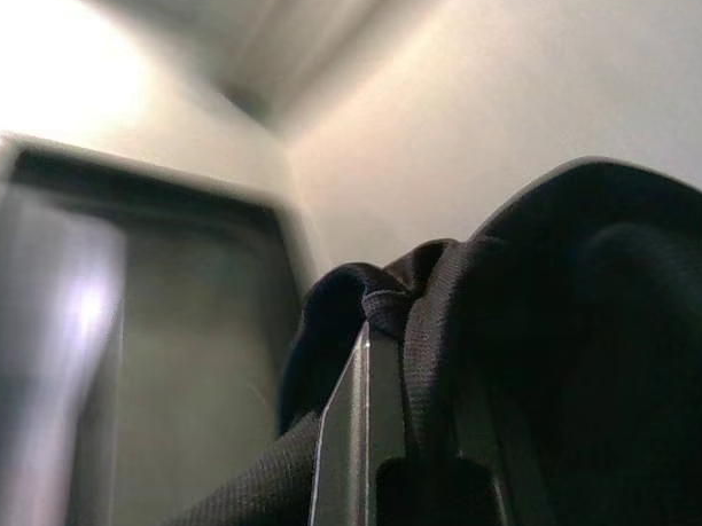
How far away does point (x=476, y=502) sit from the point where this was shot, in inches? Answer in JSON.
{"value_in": 2.6}
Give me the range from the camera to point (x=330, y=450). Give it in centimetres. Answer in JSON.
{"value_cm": 6.8}
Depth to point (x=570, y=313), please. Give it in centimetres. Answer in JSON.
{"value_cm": 9.7}
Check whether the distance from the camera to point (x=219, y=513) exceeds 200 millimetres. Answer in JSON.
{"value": false}
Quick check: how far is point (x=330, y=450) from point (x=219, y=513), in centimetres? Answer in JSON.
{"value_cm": 2.5}
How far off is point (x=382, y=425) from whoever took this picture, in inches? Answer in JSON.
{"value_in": 2.7}
